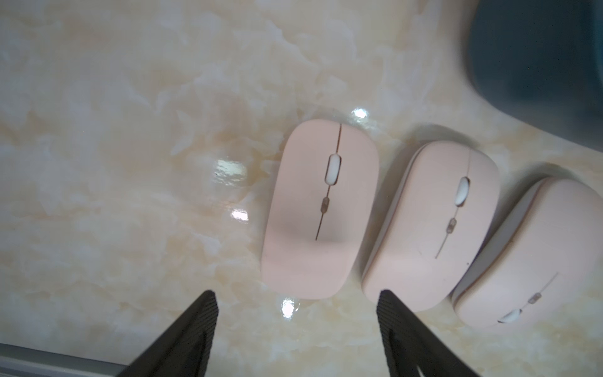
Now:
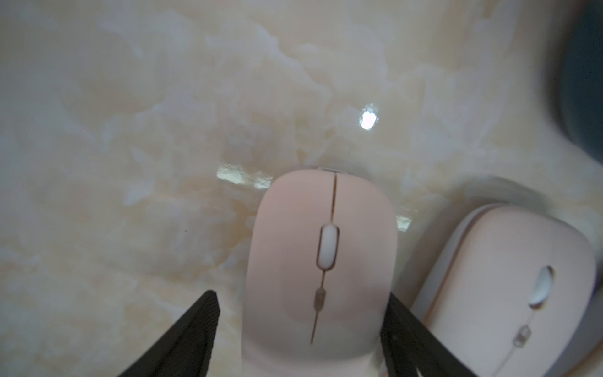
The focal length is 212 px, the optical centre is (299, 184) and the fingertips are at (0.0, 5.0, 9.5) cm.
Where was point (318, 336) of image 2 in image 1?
[322, 230]
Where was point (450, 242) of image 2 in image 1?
[405, 170]
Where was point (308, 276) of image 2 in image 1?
[318, 189]
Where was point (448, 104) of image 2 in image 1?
[399, 73]
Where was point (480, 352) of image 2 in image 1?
[426, 239]
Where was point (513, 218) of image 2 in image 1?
[443, 146]
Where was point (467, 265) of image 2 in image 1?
[414, 179]
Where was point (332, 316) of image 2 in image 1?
[333, 215]
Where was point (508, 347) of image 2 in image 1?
[444, 234]
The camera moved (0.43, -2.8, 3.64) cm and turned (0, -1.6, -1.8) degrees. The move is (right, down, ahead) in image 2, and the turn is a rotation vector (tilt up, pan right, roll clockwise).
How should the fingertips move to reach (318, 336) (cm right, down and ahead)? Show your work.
Same point in image 1: (322, 230)
Lens distortion: small
Corrected for the turn = (322, 230) rotated by (0, 1.6, 1.8) degrees = (327, 231)
Parallax in y = 231 - 336 = -105 px
Pixels from centre = 231 - 184 = 47 px
Depth = (focal length × move down - pixels from centre × move ahead) / parallax = (212 × (-2.8) - 47 × 3.64) / (-105) = (-593.6 - 171.08) / (-105) = -764.68 / (-105) = 7.3 cm
Right of the camera ≈ 0.7 cm
Down from the camera ≈ 4.9 cm
From the fingertips = (right, down, depth) - fingertips = (0.7, 4.9, 7.3) - (0.0, 5.0, 9.5) = (0.7, -0.1, -2.2) cm
If I closed now, would that point be between the fingertips? maybe
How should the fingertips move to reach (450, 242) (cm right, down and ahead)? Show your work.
Same point in image 1: (405, 170)
Lens distortion: small
Corrected for the turn = (405, 170) rotated by (0, 1.6, 1.8) degrees = (413, 173)
Parallax in y = 173 - 242 = -69 px
Pixels from centre = 173 - 184 = -11 px
Depth = (focal length × move down - pixels from centre × move ahead) / parallax = (212 × (-2.8) - (-11) × 3.64) / (-69) = (-593.6 - (-40.04)) / (-69) = -553.56 / (-69) = 8.0 cm
Right of the camera = (x - centre x) × depth / focal length = (450 - 299) × 8.0 / 212 = 5.7 cm
Down from the camera = (y - centre y) × depth / focal length = (242 - 184) × 8.0 / 212 = 2.2 cm
From the fingertips = (right, down, depth) - fingertips = (5.7, 2.2, 8.0) - (0.0, 5.0, 9.5) = (5.7, -2.8, -1.5) cm
If I closed now, would that point be between the fingertips? no
